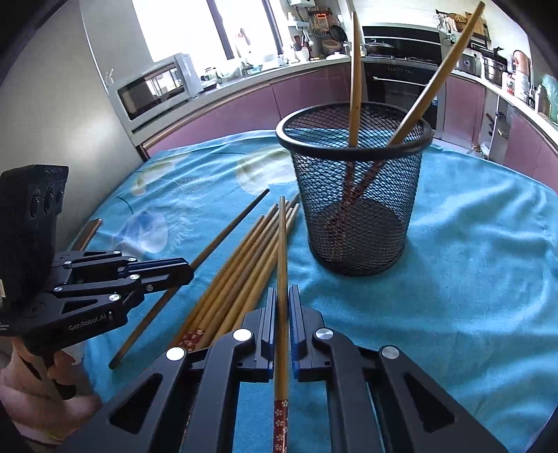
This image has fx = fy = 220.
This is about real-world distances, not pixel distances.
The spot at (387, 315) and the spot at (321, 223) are 0.074 m apart.
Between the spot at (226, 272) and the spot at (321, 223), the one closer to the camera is the spot at (321, 223).
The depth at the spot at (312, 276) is 0.154 m.
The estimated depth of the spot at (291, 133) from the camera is 0.119 m.
